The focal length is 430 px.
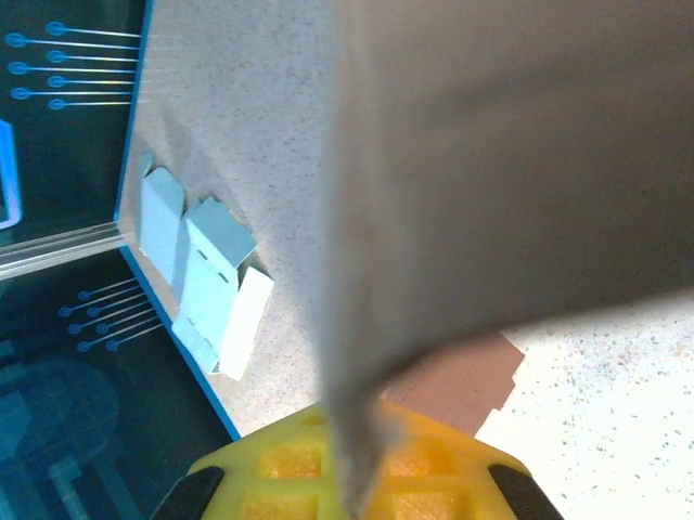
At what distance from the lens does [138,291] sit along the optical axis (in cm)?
82.1

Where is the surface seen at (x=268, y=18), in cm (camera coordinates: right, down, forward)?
(-7.1, -21.7, 37.2)

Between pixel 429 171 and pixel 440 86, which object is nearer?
pixel 440 86

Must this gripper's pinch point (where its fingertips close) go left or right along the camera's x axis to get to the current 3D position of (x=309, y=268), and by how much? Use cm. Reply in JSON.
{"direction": "left", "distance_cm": 4.2}

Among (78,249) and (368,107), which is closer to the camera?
(368,107)

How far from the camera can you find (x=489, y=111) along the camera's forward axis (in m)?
0.274

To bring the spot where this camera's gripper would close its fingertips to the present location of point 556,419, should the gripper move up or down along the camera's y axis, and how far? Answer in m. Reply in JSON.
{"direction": "down", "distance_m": 0.078}

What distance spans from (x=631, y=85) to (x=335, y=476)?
249 mm

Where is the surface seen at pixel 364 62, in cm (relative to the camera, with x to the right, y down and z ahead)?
(1.2, -15.4, 32.2)

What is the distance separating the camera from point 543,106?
0.251 meters

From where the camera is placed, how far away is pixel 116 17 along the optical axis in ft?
1.674

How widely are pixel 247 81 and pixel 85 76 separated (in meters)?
0.286

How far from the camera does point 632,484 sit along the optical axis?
28.0 cm

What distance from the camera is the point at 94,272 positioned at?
80.0 centimetres

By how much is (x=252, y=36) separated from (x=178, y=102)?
0.562 feet

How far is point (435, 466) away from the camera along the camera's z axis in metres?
0.071

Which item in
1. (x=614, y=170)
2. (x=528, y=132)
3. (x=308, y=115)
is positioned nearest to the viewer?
(x=614, y=170)

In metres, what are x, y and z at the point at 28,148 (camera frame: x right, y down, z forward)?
(-0.450, -0.163, 0.590)

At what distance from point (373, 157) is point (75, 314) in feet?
2.186

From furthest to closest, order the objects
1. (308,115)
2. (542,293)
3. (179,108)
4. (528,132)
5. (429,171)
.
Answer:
(179,108) > (308,115) > (429,171) > (542,293) > (528,132)

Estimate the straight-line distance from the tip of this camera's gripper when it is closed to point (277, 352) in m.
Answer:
0.464

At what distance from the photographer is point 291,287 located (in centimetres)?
47.6

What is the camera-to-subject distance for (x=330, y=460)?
0.066m

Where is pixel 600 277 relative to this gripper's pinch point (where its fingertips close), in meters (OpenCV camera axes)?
(0.153, -0.026, 0.166)

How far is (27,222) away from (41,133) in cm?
20.0

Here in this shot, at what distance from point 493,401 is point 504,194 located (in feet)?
0.537

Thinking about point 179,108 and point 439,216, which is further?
point 179,108
